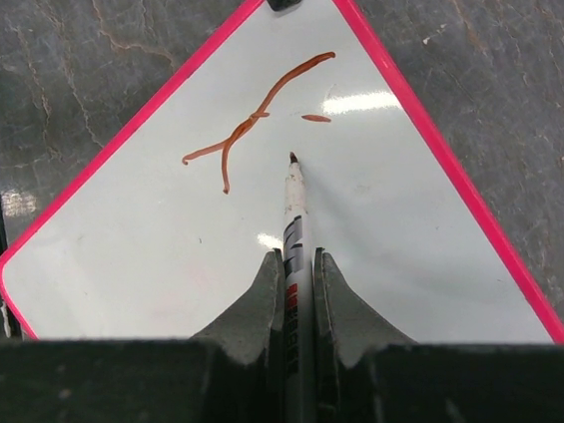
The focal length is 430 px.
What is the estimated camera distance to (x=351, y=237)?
0.607 feet

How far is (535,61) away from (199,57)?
0.373 meters

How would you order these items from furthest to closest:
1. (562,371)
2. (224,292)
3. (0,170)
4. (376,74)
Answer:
(0,170) > (224,292) > (376,74) > (562,371)

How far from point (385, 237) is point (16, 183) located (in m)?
0.298

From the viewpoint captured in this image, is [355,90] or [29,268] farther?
[29,268]

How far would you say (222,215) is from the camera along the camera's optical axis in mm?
210

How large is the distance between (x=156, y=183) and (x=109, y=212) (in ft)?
0.131

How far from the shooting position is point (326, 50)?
16.7cm

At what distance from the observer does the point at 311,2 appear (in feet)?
0.538

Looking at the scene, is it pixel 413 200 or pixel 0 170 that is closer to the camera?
pixel 413 200

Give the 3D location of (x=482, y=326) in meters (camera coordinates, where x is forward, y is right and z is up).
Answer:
(0.171, 0.082, -0.047)

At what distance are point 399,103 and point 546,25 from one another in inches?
14.60

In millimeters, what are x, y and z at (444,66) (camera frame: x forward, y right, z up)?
(399, 155, 138)

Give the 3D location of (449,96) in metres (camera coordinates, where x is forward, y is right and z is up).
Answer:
(0.397, 0.159, 0.109)

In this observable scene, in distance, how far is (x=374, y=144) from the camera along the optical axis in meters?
0.170

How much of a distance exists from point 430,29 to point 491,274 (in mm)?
314

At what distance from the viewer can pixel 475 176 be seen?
394mm

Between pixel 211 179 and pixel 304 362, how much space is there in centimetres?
12.6

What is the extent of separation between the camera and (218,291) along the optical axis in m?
0.225

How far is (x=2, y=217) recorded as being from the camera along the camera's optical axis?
0.341m

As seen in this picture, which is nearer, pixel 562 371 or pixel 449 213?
pixel 562 371

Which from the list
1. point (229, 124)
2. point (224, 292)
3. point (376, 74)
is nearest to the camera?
point (376, 74)

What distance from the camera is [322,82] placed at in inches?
6.74
